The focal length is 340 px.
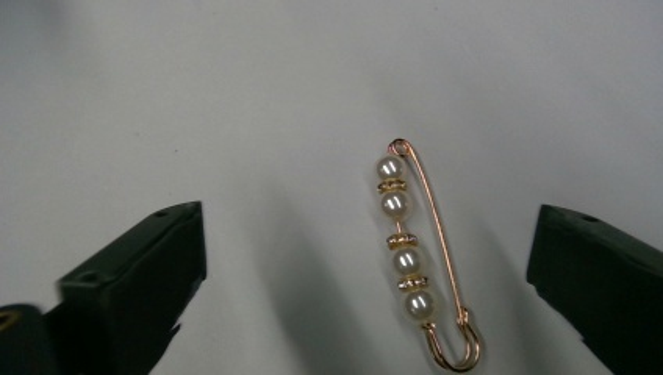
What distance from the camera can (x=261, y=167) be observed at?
0.434ft

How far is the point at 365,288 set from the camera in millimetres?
111

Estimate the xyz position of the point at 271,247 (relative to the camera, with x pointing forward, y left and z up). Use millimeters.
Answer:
(121, 21, -22)

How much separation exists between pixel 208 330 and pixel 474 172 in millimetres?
106

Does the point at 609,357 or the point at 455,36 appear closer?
the point at 609,357

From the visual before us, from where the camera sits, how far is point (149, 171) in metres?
0.141

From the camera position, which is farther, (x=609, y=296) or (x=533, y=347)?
(x=533, y=347)

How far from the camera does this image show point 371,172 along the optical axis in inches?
4.87

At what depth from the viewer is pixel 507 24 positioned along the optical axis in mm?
133

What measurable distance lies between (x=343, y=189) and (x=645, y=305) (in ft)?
0.275

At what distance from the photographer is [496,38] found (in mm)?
132

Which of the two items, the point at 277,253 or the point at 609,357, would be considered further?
the point at 277,253

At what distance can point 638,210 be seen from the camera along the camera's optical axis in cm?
10.4

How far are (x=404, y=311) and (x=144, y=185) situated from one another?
0.112 m

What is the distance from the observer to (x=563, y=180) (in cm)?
11.0

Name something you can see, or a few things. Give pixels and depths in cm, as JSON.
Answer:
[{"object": "desk", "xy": [235, 94], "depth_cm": 14.6}]

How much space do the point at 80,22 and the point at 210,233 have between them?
5.81 inches

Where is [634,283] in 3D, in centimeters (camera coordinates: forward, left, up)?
(6.1, -5.5, -1.7)
